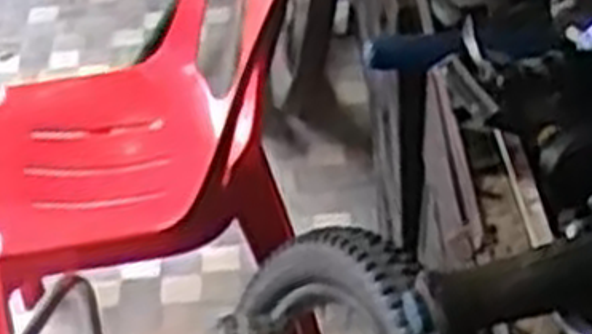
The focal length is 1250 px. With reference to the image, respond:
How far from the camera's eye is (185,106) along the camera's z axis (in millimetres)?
1810

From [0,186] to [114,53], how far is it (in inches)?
38.96

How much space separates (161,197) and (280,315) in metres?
0.430

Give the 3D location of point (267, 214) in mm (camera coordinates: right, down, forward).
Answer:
(-46, 76, 1997)

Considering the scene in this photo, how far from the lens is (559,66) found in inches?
31.64

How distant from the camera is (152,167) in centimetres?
178.6

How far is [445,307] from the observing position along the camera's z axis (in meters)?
0.640

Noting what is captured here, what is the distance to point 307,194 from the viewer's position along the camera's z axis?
215.7 cm

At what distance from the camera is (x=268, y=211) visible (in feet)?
6.503

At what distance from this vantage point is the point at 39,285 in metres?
1.608

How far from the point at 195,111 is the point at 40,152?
23.6 cm

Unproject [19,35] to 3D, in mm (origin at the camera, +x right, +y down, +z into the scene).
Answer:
(-605, -287, 2741)

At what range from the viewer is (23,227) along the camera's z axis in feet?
5.502

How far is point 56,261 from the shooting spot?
156.3 cm

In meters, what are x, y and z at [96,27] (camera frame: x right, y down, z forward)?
(-0.432, -0.301, 2.710)

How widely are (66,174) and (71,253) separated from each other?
20.9 centimetres
